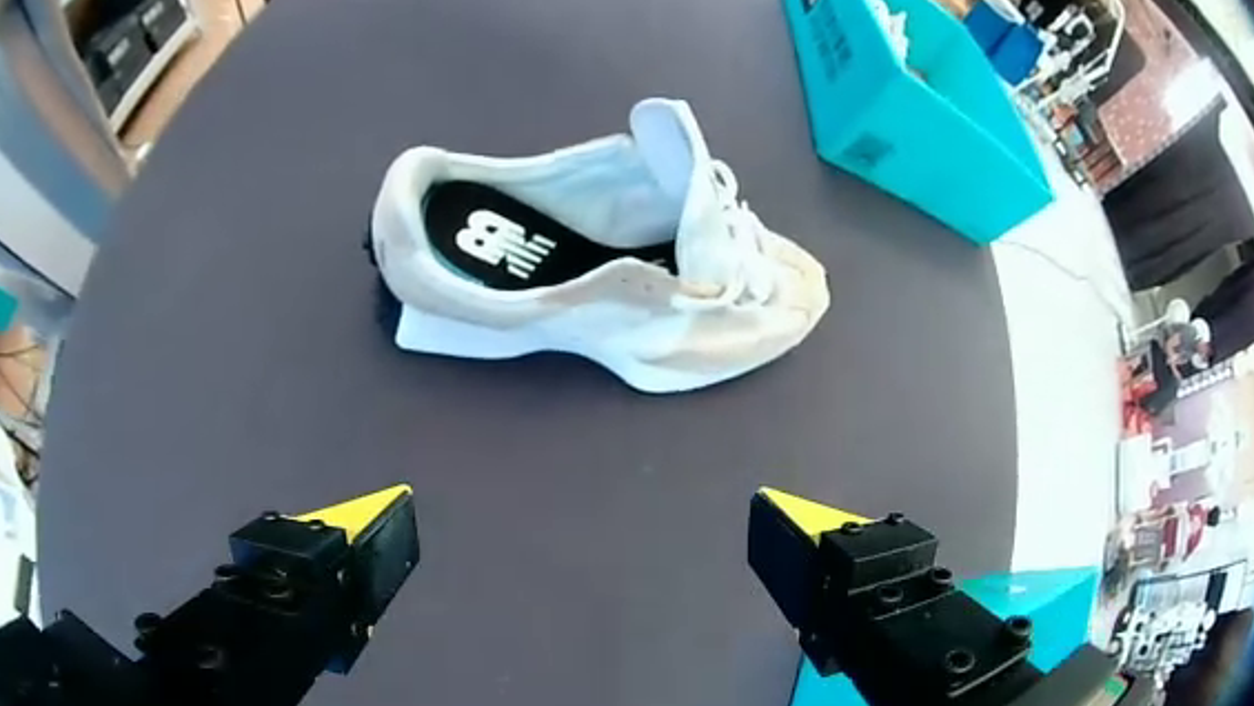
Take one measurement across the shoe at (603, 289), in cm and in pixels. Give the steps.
Physical span ≈ 13.5 cm
Edges: (574, 147), (622, 377)
Apparent span = √((622 − 574)² + (377 − 147)²) = 235 px
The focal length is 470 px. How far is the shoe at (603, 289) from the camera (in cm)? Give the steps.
Depth = focal length × physical span / apparent span = 470 × 13.5 / 235 = 27.0 cm
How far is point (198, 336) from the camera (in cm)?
24.4
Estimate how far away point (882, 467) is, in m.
0.315
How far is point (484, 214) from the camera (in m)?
0.232
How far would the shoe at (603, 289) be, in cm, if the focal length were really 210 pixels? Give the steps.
Depth = focal length × physical span / apparent span = 210 × 13.5 / 235 = 12.1 cm
